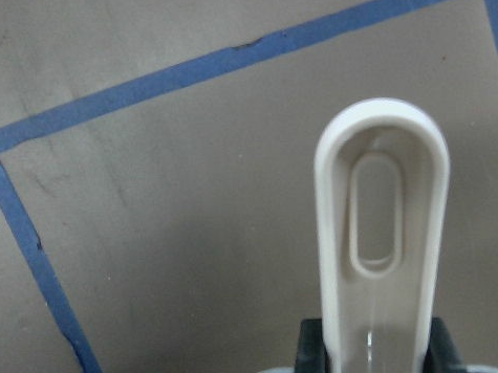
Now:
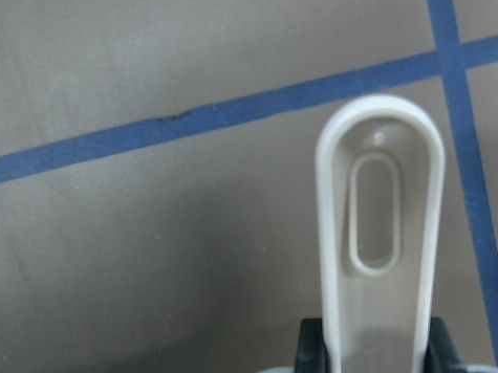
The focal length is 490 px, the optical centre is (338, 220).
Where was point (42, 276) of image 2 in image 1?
[139, 199]
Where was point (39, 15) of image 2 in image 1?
out of view
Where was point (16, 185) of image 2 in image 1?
[112, 118]
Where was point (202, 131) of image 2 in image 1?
[274, 56]
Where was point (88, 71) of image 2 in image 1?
[171, 9]
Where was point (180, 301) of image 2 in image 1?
[263, 213]
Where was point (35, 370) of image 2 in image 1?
[136, 287]
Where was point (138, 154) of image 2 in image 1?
[219, 81]
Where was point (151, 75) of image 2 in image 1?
[226, 8]
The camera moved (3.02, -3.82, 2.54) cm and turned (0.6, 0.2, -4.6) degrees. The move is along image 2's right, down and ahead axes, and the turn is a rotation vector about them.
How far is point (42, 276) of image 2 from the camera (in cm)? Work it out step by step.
Match in image 1: (139, 199)
Lens distortion: small
Without the rotation = (139, 199) rotated by (-0.6, -0.2, 4.6) degrees = (139, 188)
Shift in x = 139 − 42 = 97 px
Pixels from centre = 139 − 338 = -199 px
Depth = (focal length × move right − pixels from centre × move ahead) / shift = (490 × 3.02 − (-199) × 2.54) / 97 = (1479.8 − (-505.46)) / 97 = 1985.26 / 97 = 20.5 cm
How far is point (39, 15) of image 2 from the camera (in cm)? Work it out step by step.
Match in image 1: out of view, so can't triangulate
Depth by eye ≈ 18.3 cm
